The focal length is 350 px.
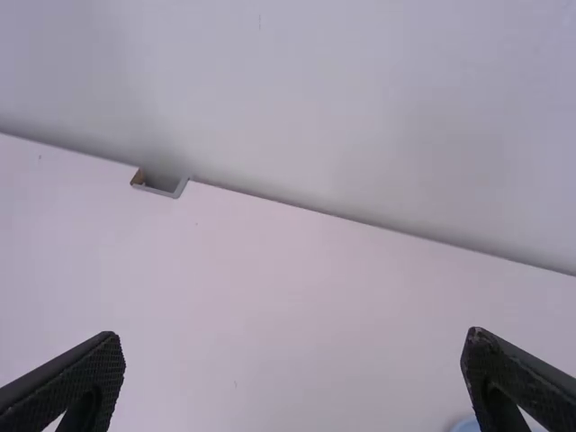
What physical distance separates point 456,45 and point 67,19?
33.9 cm

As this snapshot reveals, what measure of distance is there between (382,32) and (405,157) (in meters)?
0.13

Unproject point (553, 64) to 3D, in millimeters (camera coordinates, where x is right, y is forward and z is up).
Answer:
(191, 252, 112)

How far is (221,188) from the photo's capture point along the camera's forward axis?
43.8 cm

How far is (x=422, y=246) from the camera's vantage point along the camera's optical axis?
41.1cm

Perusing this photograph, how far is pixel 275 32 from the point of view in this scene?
0.934 feet

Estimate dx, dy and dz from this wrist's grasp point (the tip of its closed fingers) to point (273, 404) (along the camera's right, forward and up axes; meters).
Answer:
(-0.015, 0.210, -0.125)

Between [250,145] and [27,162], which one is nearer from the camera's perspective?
[250,145]

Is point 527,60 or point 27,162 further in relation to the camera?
point 27,162

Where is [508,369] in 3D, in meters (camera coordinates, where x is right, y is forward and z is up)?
(0.047, 0.075, -0.032)

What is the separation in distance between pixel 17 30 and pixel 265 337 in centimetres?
38.9

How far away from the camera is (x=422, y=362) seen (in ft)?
1.10

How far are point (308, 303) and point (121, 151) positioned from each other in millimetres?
310

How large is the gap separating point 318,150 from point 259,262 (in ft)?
0.44

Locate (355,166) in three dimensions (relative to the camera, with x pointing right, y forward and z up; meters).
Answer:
(0.071, 0.378, 0.058)

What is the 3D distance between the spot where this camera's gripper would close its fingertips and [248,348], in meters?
0.25

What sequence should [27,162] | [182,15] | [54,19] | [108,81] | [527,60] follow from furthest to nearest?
1. [27,162]
2. [108,81]
3. [54,19]
4. [182,15]
5. [527,60]

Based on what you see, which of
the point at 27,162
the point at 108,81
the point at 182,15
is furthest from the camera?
the point at 27,162

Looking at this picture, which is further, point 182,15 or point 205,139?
point 205,139

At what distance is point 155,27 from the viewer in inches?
12.10

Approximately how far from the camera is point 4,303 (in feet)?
1.10

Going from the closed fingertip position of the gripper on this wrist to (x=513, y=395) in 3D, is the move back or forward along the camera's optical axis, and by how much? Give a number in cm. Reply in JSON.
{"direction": "back", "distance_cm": 2.2}

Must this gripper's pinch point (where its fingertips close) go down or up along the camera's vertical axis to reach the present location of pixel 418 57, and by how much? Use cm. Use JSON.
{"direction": "up", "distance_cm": 16.1}

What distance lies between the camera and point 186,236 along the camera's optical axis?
1.289ft

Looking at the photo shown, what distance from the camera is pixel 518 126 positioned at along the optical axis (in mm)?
295

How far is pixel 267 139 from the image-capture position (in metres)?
0.38

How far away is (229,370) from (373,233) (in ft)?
0.71
